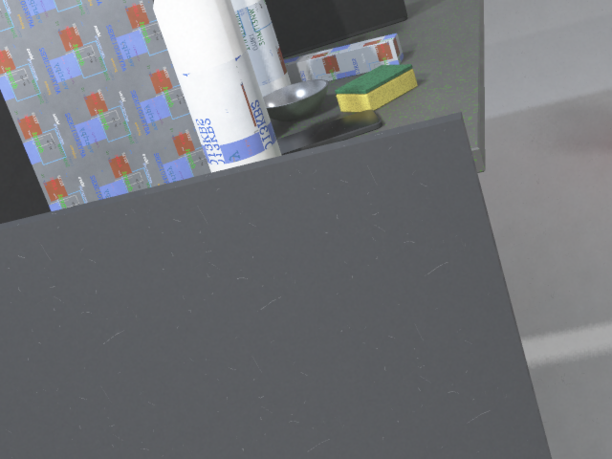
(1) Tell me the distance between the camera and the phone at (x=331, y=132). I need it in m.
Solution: about 1.41 m
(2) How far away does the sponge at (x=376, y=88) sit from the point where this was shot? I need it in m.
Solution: about 1.47 m
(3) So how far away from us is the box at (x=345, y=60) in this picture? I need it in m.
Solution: about 1.67 m
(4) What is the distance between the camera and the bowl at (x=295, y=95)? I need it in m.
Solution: about 1.60 m
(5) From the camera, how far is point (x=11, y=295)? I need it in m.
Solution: about 1.11 m
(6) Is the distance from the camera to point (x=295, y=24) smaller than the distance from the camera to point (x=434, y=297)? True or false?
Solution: false
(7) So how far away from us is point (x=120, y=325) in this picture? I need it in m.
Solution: about 1.11 m
